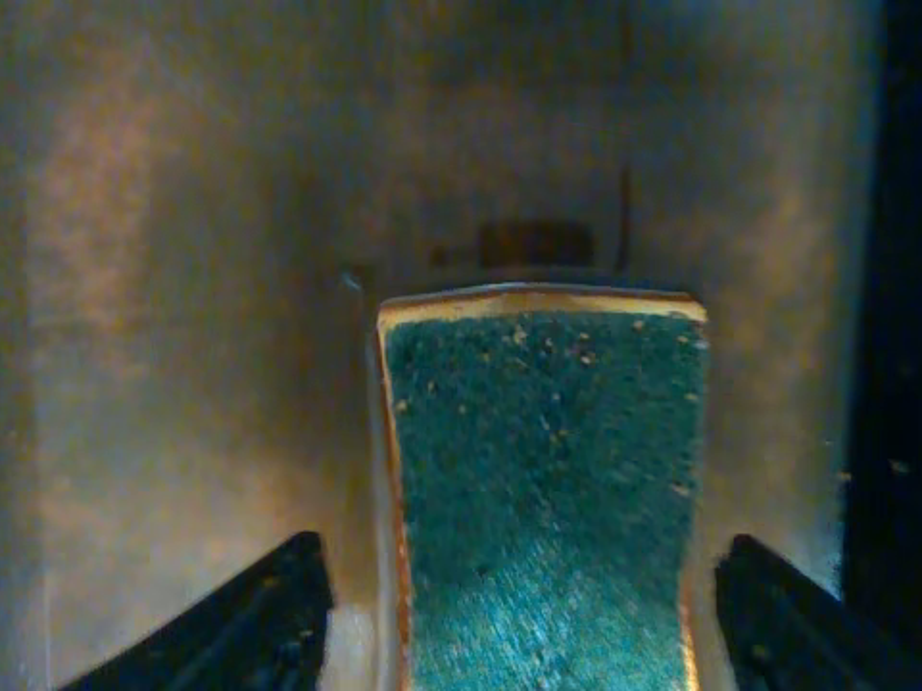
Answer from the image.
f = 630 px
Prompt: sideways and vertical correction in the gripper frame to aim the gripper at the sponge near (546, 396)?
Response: 0.004 m right, then 0.027 m up.

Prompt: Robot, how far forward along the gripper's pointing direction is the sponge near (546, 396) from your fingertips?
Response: 0.006 m.

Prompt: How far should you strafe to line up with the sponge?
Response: 0.004 m right.

